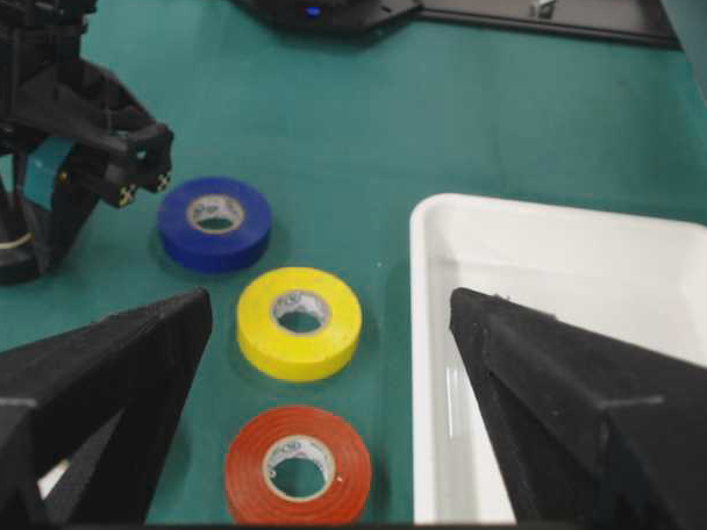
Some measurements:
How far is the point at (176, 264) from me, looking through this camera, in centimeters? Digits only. 48.7
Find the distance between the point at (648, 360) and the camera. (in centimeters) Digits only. 10.2
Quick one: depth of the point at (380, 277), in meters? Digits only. 0.503
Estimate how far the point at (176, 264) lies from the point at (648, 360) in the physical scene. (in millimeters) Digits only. 415
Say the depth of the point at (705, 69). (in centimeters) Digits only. 70.6
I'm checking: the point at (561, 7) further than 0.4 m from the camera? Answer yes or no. Yes.
